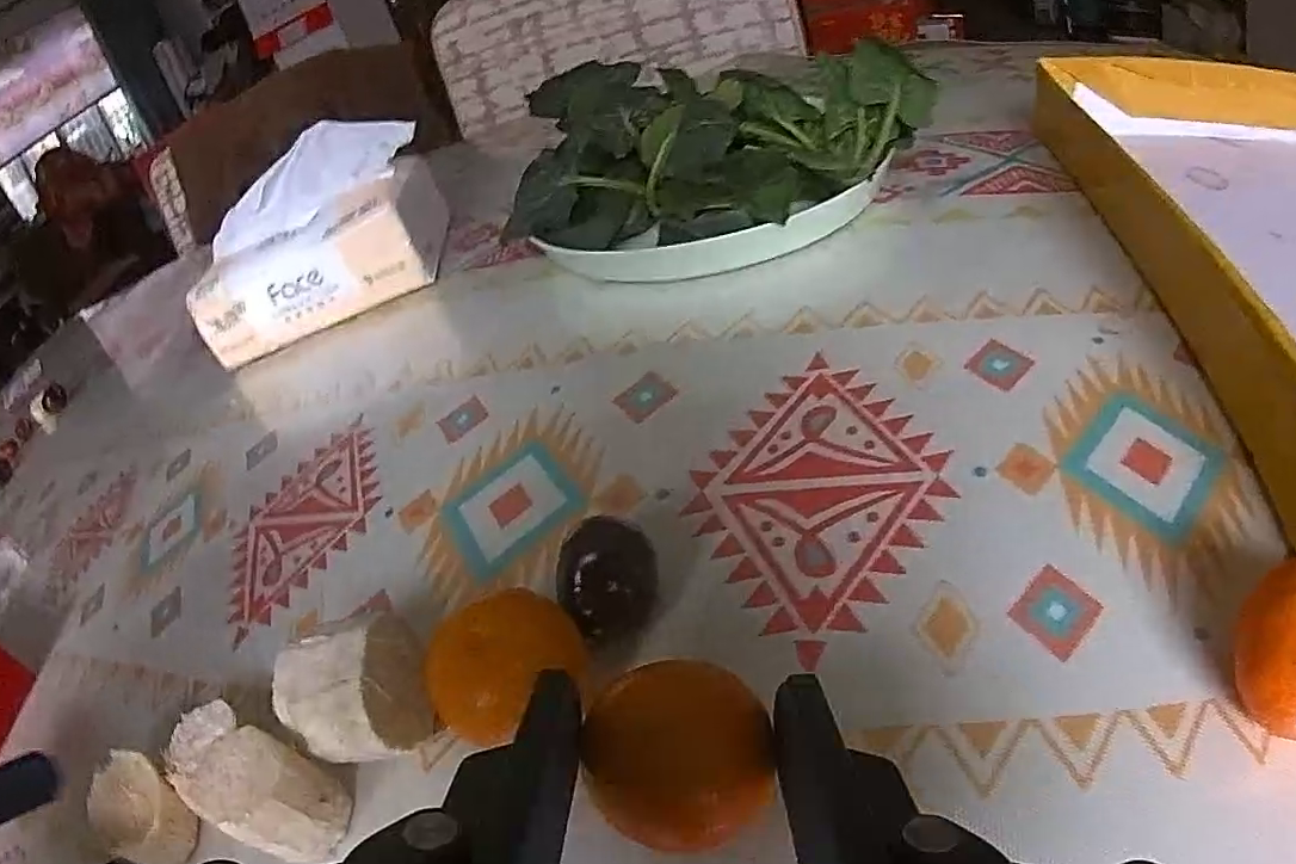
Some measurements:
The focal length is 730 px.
the dark round fruit located at (x=606, y=575) span across - 2.4 cm.
d(the yellow tray located at (x=1217, y=275), the dark round fruit located at (x=606, y=575)) - 18.1 cm.
far object the orange located at (x=678, y=753) vs the yellow tray located at (x=1217, y=275) - The yellow tray.
